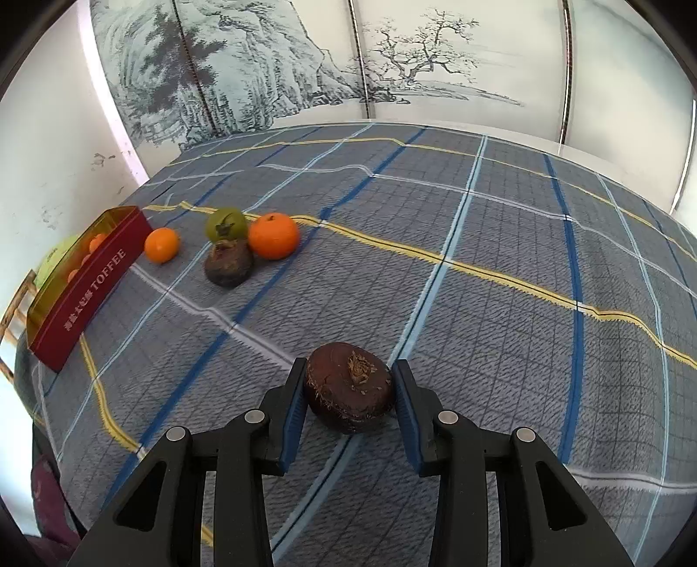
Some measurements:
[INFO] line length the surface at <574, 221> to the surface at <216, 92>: 0.900 m
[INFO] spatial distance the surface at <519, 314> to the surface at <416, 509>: 0.121 m
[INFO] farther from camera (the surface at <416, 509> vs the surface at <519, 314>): the surface at <519, 314>
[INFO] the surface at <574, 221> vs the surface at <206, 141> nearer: the surface at <574, 221>
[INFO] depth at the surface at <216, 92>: 0.556 m
